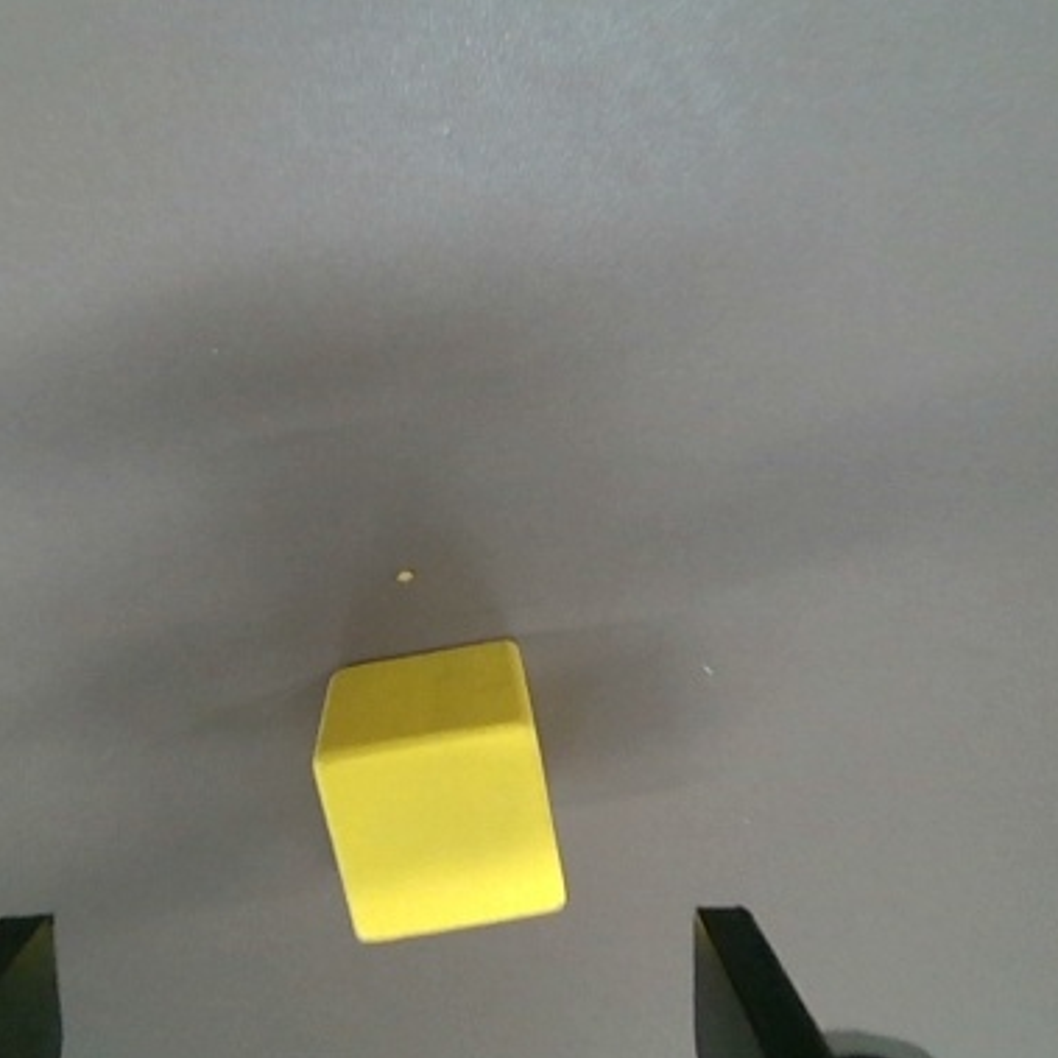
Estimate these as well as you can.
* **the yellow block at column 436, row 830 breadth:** 4.9 cm
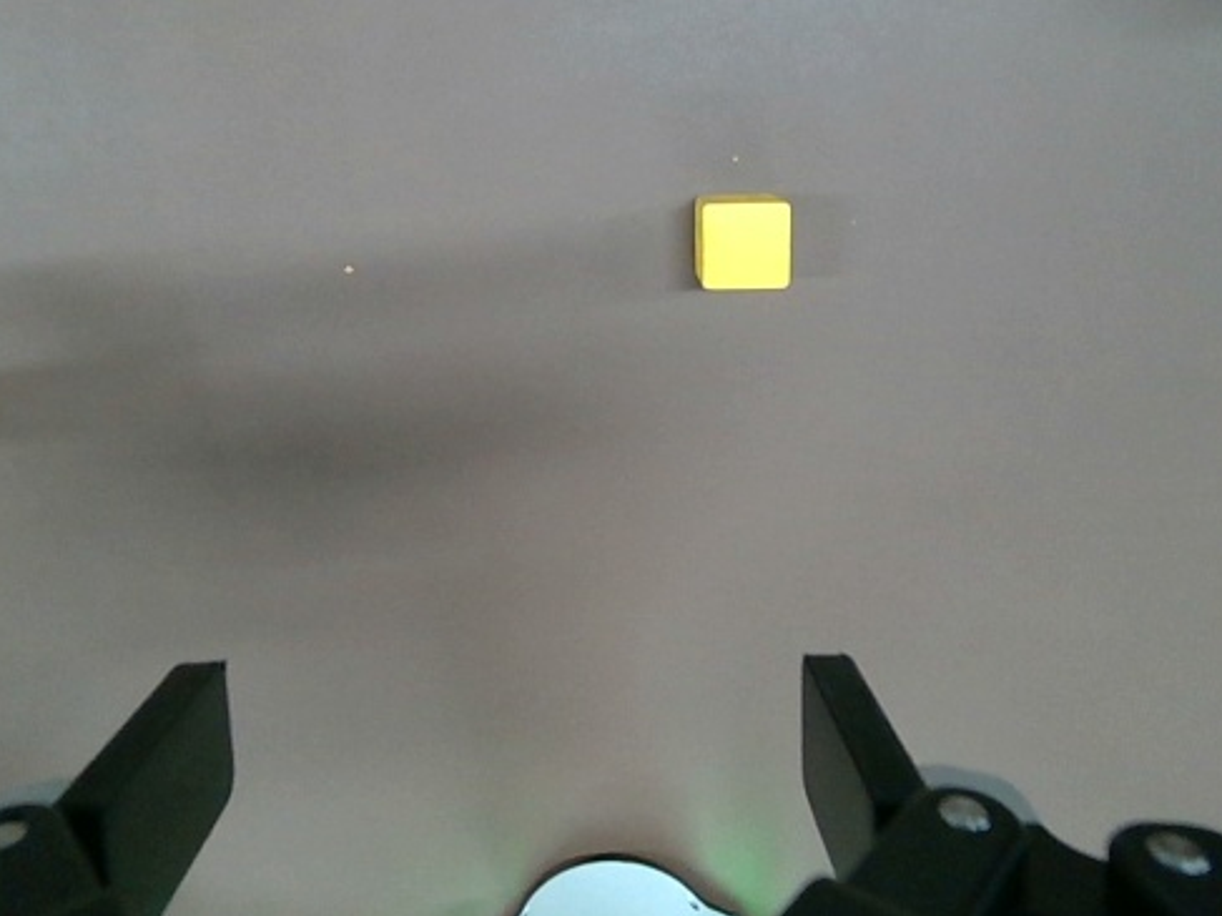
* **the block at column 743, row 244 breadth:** 5.4 cm
